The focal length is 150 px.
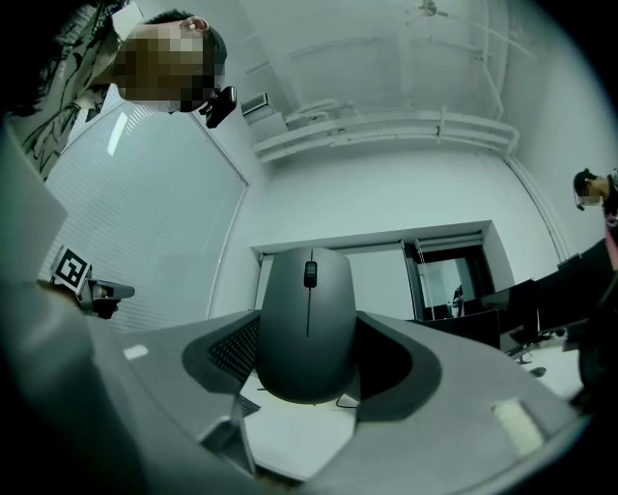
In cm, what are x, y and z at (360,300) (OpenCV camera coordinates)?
(36.7, 40.5, 96.9)

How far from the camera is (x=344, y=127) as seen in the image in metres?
1.177

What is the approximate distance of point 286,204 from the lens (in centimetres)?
143.8

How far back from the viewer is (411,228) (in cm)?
93.7

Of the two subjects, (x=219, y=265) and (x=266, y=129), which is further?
(x=266, y=129)

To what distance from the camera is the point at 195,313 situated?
0.748 metres

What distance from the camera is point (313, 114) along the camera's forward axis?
1216 mm

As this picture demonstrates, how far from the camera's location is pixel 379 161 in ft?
4.462

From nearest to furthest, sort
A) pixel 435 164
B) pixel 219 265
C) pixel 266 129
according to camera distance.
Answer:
pixel 219 265
pixel 435 164
pixel 266 129

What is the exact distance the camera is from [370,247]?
112.5 centimetres

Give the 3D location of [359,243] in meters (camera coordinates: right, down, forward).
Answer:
(0.408, -0.002, 1.141)

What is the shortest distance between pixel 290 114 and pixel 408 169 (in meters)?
1.433

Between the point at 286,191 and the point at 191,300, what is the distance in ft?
4.329

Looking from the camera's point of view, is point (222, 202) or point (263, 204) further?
point (263, 204)

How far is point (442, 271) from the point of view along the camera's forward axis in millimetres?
1017

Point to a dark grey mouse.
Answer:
[306,330]

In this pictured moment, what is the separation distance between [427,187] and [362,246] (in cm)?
81.7

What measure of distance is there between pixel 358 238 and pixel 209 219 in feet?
3.710
